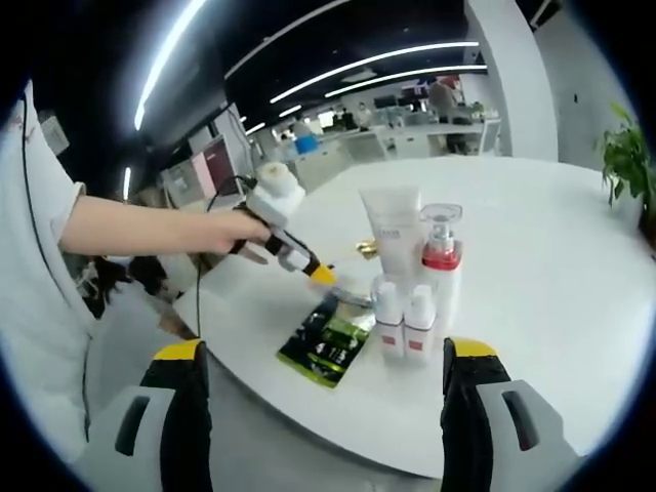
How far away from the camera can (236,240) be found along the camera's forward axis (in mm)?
290

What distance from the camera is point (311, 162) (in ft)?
9.44

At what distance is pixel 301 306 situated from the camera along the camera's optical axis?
14.64 inches

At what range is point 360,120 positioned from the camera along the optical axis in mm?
4128

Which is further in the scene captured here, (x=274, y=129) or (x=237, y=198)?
(x=274, y=129)

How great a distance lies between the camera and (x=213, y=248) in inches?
10.67

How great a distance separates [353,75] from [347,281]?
482.6cm

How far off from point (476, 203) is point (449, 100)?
3.73 meters

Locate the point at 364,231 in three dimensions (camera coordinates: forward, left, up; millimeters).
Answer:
(532, -98, 41)

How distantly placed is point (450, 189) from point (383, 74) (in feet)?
14.68

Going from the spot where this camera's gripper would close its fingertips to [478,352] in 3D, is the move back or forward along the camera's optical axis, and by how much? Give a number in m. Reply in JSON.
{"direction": "back", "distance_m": 0.051}

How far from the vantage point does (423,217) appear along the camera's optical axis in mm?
178

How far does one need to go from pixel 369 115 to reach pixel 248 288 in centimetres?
472.3

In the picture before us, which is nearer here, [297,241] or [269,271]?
[297,241]

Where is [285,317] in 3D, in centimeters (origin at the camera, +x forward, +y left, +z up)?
(36.3, 6.8, -12.2)

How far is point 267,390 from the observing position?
244 mm

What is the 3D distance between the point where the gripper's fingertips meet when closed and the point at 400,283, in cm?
8.4

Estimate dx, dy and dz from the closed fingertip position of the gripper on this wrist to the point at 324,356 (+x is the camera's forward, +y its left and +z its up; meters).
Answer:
(0.141, 0.012, -0.092)

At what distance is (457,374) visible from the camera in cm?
6.8

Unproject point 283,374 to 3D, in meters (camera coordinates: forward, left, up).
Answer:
(0.261, 0.057, -0.176)

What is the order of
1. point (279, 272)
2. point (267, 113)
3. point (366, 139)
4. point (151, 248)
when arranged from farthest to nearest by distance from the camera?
point (267, 113) → point (366, 139) → point (279, 272) → point (151, 248)

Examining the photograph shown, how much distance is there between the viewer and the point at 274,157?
346.3 cm

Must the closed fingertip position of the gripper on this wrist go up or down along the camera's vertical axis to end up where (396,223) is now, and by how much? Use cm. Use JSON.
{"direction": "up", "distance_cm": 7.8}

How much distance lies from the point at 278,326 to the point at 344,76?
493.7cm

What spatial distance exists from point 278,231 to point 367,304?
174 millimetres

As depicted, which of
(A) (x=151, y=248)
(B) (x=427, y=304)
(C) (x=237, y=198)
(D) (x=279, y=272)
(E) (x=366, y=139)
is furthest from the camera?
(E) (x=366, y=139)

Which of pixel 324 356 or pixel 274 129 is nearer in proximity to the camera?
pixel 324 356
